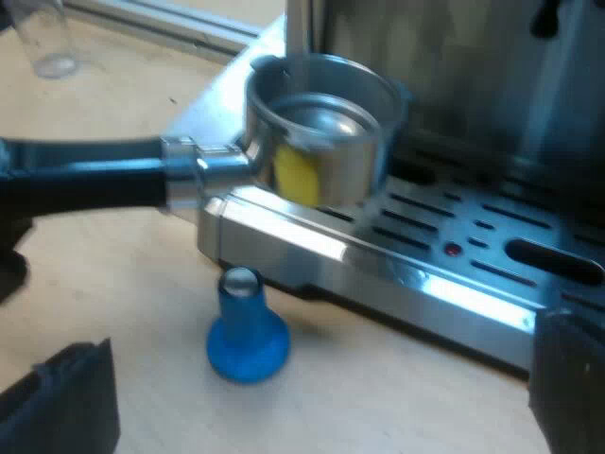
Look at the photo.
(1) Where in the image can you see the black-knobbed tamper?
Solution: Not in this picture
